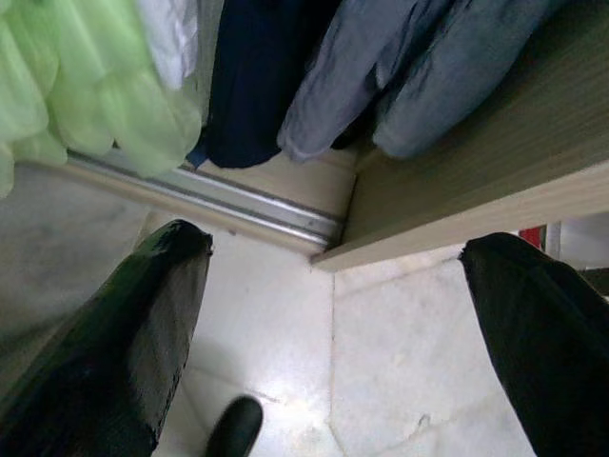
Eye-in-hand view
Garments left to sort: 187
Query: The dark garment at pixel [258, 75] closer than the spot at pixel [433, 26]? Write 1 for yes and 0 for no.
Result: 0
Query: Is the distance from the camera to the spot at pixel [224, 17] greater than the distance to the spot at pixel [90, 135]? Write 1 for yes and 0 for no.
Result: 0
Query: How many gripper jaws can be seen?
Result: Two gripper jaws can be seen.
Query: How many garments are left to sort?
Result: 187 garments
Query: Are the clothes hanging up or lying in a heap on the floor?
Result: The clothes are hanging up.
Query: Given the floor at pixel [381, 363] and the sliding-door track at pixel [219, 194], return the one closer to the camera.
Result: the sliding-door track
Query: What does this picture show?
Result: It shows the bottom of a wooden wardrobe with clothes in it, above a pale tiled floor, with the gripper's dark jaws in front.
